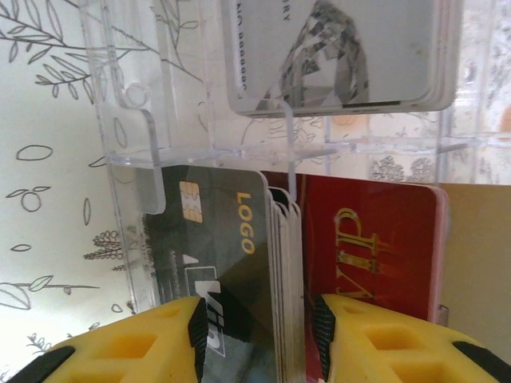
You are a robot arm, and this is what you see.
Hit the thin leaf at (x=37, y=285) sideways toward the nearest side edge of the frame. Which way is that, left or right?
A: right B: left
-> B
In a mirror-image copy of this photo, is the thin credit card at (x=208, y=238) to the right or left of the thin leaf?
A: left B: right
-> A
